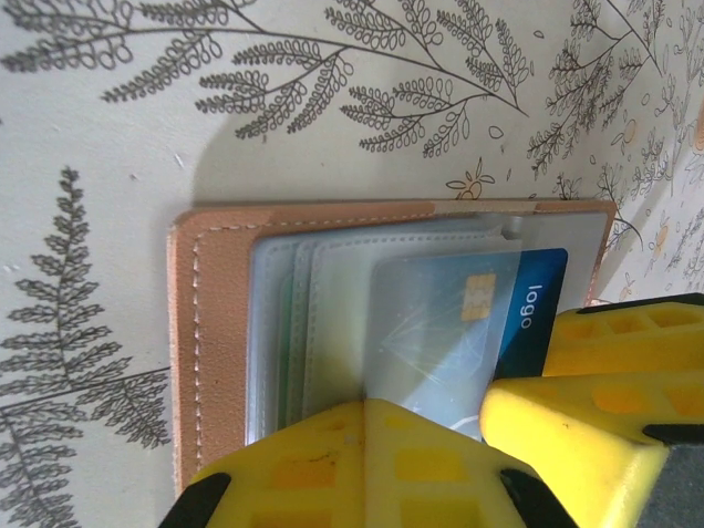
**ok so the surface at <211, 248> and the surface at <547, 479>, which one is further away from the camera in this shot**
surface at <547, 479>

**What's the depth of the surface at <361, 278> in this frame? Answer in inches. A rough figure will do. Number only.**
3

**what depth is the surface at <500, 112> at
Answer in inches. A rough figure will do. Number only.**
4

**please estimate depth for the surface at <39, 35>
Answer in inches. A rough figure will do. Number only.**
2

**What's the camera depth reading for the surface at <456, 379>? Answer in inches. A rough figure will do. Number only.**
4

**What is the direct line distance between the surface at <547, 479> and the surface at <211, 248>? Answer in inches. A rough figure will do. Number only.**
3

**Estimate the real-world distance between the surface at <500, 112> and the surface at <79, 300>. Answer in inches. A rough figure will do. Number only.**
4

